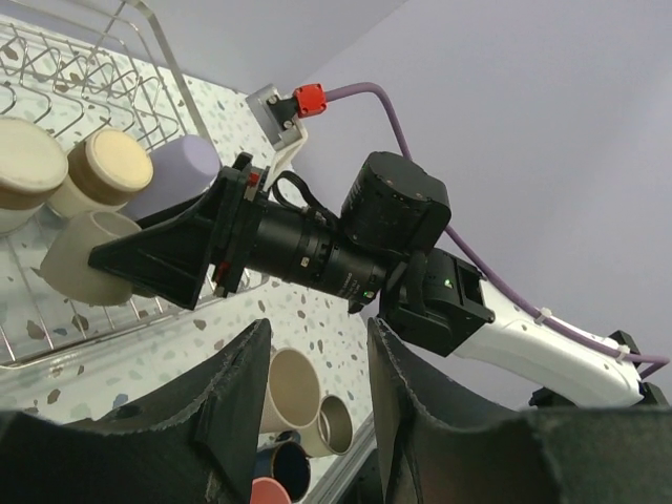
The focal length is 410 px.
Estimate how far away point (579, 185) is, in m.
0.718
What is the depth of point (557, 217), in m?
0.740
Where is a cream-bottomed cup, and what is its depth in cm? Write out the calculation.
Position in the image: (110, 168)
Endpoints: (56, 213), (137, 143)
Apparent size = √((137 − 56)² + (213 − 143)²) = 107 px
Real size ≈ 10.5 cm
Distance = focal length × real size ÷ apparent size = 410 × 10.5 ÷ 107 = 40.2 cm
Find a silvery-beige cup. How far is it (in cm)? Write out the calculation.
Position in the image: (66, 270)
Endpoints: (83, 302), (94, 212)
Apparent size = √((94 − 83)² + (302 − 212)²) = 91 px
Real size ≈ 6.8 cm
Distance = focal length × real size ÷ apparent size = 410 × 6.8 ÷ 91 = 30.6 cm
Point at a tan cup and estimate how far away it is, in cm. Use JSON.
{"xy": [328, 440], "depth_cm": 58.1}
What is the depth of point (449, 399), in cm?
7.7
